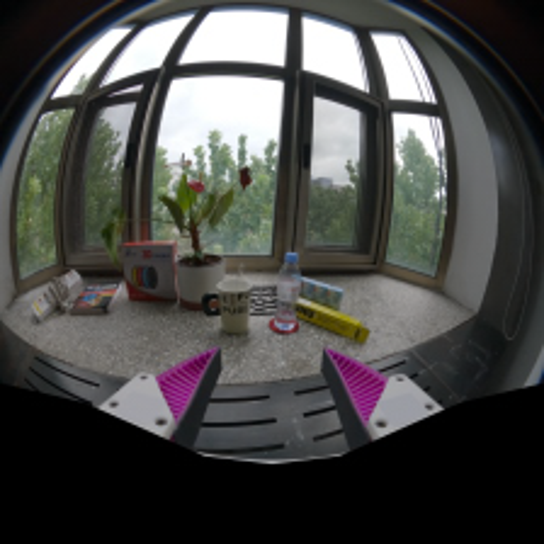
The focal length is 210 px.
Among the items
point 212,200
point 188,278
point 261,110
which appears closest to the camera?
point 188,278

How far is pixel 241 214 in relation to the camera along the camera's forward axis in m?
1.020

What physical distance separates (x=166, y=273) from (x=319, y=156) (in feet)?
2.986

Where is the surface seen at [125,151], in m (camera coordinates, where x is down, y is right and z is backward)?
(-0.583, -0.718, -0.710)

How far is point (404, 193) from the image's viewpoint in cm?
102.3

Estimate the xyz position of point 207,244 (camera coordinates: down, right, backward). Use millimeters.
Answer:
(-136, -324, -1027)

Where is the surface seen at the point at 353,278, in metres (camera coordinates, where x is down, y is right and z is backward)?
(0.037, 0.440, -1.100)

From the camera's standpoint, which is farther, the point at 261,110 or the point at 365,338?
the point at 261,110

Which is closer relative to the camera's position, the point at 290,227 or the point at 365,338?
the point at 365,338

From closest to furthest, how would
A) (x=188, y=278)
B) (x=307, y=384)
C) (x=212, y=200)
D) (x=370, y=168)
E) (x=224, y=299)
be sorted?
(x=307, y=384) < (x=224, y=299) < (x=188, y=278) < (x=212, y=200) < (x=370, y=168)

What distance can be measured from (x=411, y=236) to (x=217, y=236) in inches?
43.37

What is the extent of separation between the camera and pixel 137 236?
33.31 inches

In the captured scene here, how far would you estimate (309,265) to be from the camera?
3.452 feet

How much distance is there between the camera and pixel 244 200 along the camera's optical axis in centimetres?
99.8

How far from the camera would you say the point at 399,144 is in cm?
94.0

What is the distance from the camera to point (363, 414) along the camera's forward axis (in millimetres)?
72

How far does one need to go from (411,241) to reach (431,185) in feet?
1.209

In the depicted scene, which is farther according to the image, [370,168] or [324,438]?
[370,168]

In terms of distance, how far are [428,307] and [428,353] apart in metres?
0.393

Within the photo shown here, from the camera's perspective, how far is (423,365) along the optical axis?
410mm

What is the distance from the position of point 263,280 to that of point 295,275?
1.453 ft

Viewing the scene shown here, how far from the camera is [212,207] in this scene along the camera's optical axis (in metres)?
0.701

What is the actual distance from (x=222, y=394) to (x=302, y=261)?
0.781 metres
